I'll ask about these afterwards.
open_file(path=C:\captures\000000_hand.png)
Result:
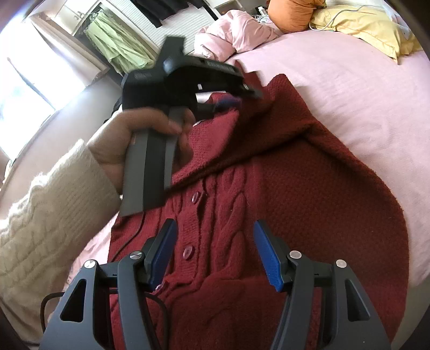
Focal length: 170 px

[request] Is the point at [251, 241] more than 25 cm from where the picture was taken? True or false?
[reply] False
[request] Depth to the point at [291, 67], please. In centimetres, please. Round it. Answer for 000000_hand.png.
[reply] 33
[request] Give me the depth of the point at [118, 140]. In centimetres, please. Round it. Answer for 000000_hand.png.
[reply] 11
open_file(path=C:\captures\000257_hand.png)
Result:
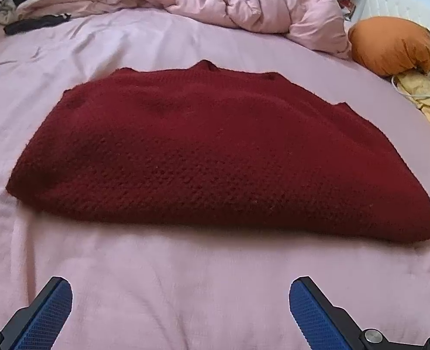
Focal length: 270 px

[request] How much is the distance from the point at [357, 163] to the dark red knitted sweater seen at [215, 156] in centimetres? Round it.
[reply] 19
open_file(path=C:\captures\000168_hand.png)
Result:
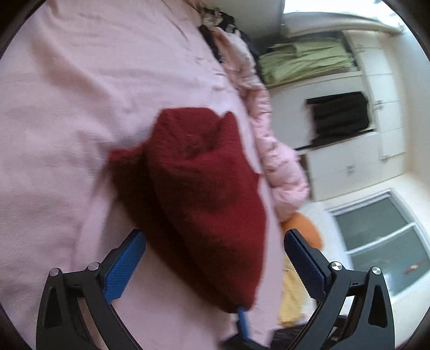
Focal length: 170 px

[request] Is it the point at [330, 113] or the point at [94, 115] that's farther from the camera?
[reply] point at [330, 113]
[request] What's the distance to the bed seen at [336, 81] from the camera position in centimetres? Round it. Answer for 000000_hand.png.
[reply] 22
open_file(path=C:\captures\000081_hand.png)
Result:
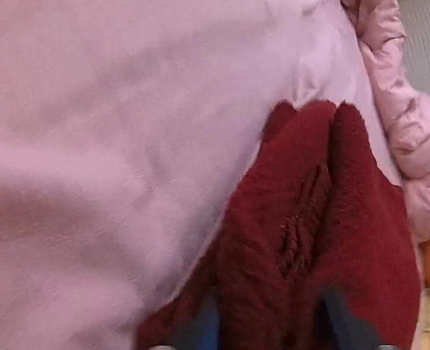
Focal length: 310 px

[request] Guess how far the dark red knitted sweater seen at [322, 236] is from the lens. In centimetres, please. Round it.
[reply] 13
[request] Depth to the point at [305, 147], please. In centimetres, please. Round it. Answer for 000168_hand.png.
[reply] 151
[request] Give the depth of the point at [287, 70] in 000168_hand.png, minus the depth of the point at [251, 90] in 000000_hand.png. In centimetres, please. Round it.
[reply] 86
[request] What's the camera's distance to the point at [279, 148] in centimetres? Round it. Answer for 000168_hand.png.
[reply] 86
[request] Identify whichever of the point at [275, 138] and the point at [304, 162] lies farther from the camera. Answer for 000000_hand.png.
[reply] point at [275, 138]
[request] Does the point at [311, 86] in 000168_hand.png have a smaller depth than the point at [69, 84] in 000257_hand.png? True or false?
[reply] False
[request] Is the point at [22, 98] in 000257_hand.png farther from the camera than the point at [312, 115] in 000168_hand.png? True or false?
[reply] False
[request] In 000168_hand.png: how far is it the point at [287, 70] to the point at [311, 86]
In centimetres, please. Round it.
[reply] 37
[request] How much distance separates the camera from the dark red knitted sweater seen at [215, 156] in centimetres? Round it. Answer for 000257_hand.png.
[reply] 24
